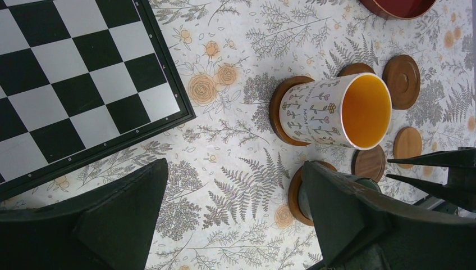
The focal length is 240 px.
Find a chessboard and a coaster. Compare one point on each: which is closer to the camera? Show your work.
Chessboard: pixel (93, 95), depth ≈ 24.9 cm
Coaster: pixel (401, 76), depth ≈ 48.1 cm
Depths: 24.9 < 48.1
Answer: chessboard
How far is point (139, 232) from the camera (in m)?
0.108
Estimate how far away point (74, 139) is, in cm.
24.5
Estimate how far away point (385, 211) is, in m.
0.072
